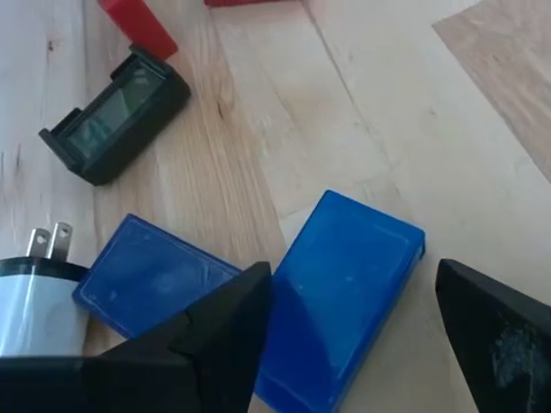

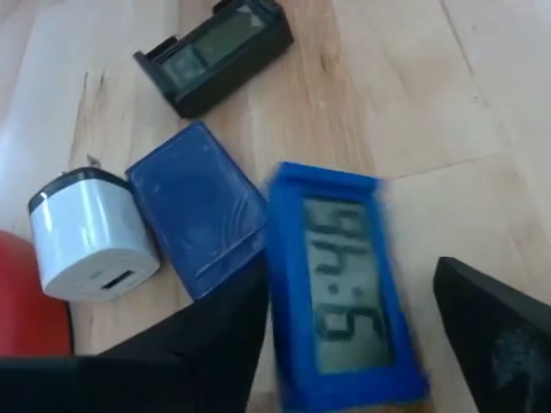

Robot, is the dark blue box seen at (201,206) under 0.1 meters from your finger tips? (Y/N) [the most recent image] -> Y
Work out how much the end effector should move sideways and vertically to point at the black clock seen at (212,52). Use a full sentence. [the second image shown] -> For the TCP to aim directly at the black clock seen at (212,52), the required in-plane correction is 0.056 meters left and 0.065 meters up.
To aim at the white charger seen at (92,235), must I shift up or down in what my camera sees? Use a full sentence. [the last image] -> Per the wrist feed, pointing the jaws at the white charger seen at (92,235) needs a move up.
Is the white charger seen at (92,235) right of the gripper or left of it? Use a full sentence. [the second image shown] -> The side of the gripper that the white charger seen at (92,235) is on is the left.
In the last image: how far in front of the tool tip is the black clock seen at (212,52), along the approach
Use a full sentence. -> Moving straight along its axis, the tool tip reaches the level of the black clock seen at (212,52) after 0.071 meters.
